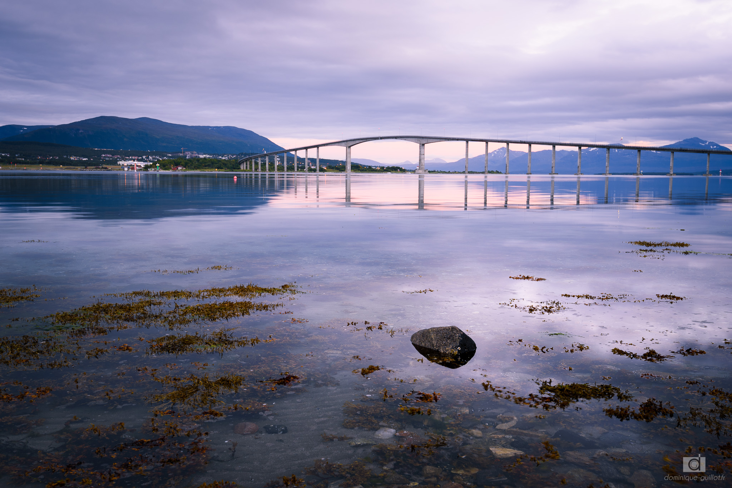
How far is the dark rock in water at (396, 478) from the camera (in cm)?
600.4
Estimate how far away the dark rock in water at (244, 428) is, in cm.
704.3
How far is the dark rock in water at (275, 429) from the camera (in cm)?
704.3
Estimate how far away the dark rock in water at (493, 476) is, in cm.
605.1
